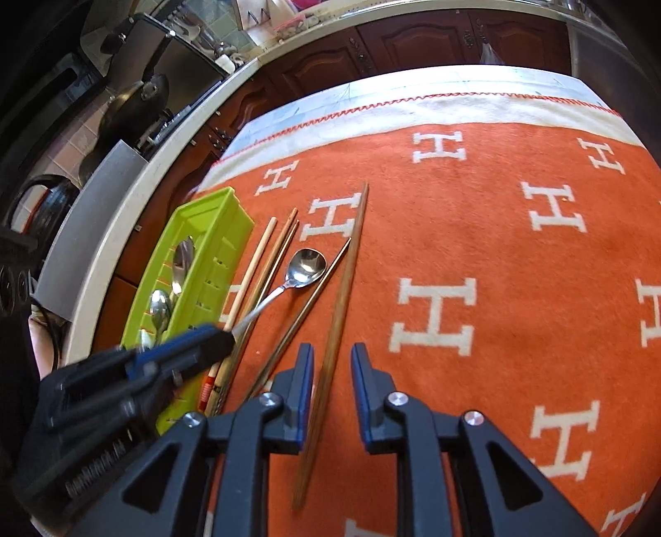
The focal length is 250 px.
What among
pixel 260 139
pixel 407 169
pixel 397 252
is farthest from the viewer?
pixel 260 139

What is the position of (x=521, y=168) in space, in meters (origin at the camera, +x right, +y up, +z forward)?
(0.146, 0.089, 0.137)

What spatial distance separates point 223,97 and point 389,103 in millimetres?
500

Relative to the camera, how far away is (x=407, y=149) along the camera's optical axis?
7.62 inches

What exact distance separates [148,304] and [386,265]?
25.4cm

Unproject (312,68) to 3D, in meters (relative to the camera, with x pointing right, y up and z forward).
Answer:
(-0.065, 0.727, 0.619)

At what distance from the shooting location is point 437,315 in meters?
0.130

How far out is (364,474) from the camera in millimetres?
108

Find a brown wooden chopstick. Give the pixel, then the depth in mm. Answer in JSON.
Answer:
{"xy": [347, 272], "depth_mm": 168}

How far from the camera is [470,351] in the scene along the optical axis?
11.4 cm

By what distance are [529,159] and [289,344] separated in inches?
9.23

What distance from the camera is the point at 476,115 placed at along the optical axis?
17.7 cm

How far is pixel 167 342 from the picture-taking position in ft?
0.378

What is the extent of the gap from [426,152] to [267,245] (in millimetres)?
161

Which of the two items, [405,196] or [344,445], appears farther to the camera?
[405,196]

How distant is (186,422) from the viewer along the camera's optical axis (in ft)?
0.207

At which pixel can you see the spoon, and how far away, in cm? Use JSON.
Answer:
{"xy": [305, 266], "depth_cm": 17.8}

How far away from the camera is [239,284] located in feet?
0.696

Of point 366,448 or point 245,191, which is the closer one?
point 366,448
